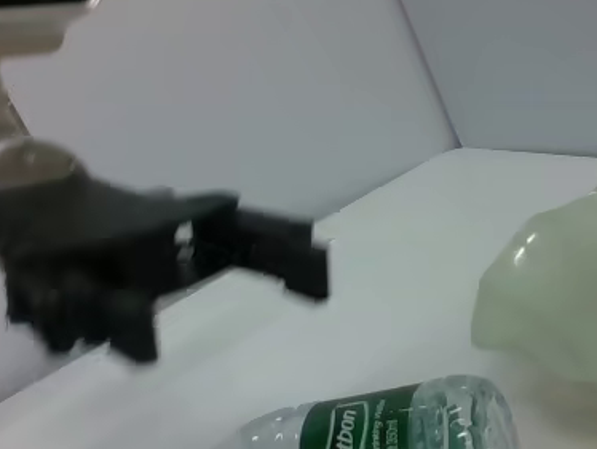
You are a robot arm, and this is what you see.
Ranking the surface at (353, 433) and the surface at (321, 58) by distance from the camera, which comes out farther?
surface at (321, 58)
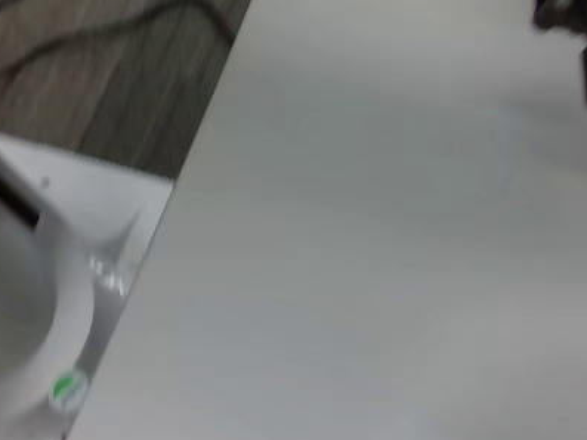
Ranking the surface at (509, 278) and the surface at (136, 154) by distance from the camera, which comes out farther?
surface at (136, 154)
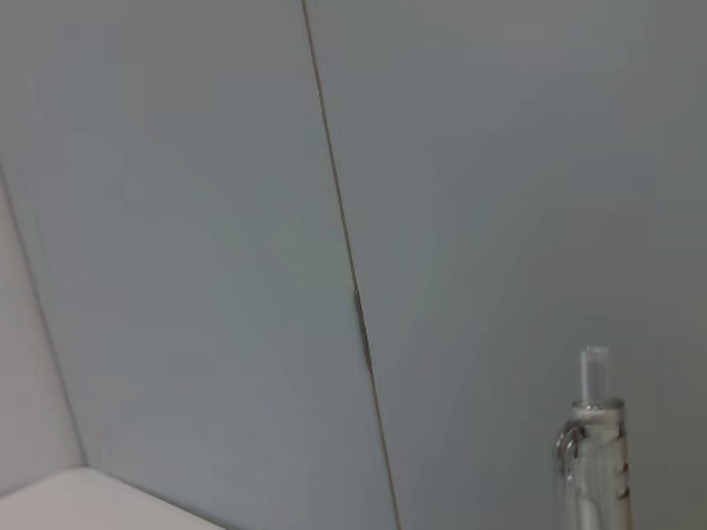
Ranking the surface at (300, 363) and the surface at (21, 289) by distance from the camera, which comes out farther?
surface at (21, 289)
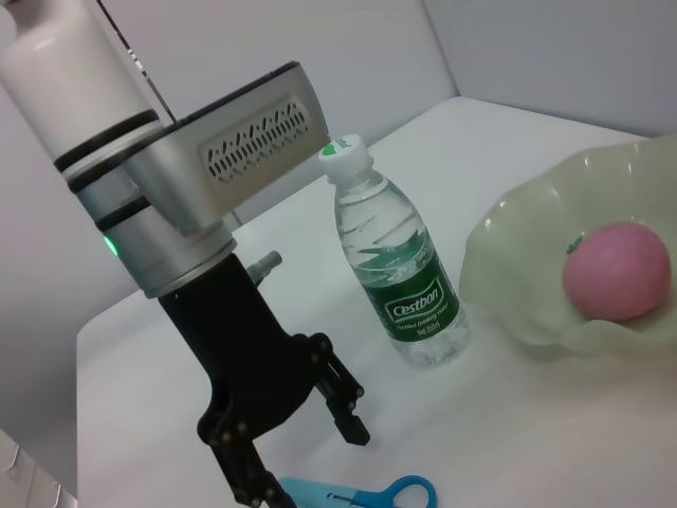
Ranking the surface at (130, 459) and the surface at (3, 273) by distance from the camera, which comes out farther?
surface at (3, 273)
